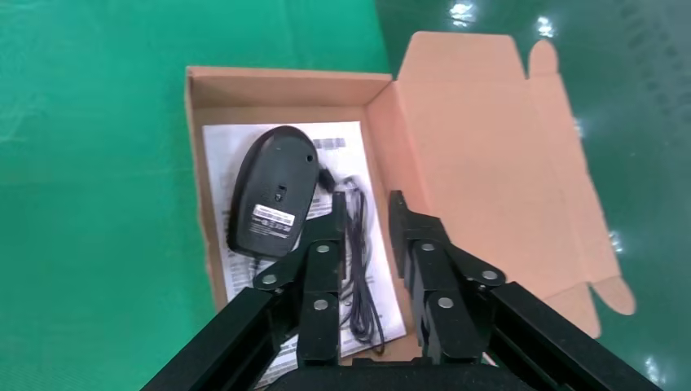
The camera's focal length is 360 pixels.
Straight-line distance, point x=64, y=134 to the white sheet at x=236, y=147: 11.8 cm.
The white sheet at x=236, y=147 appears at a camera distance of 28.5 cm.
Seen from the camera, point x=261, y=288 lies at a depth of 9.5 cm.
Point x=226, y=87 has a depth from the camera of 26.1 cm.
